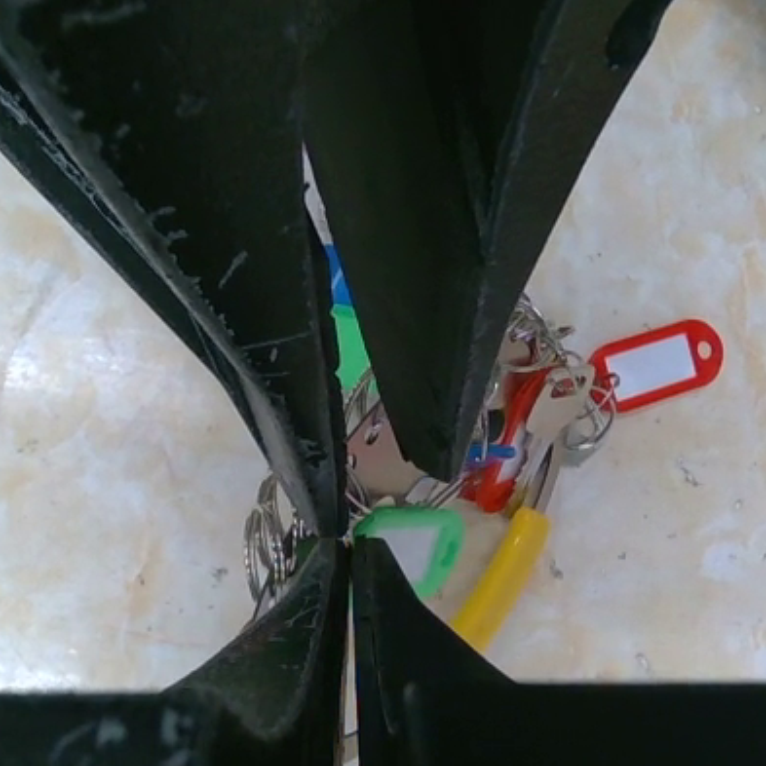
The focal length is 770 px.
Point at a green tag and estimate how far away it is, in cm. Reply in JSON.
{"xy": [421, 546], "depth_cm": 17.9}
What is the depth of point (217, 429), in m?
0.216
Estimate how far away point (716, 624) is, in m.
0.246
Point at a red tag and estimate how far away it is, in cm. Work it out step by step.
Position in the image: (669, 361)
Opposite edges: (648, 331), (670, 396)
Size in the image = √((670 − 648)² + (396 − 331)²) = 69 px
Physical size ≈ 2.2 cm
Distance from the camera = focal length × physical size / size in the image = 770 × 2.2 / 69 = 24.6 cm
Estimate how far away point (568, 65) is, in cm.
6.6
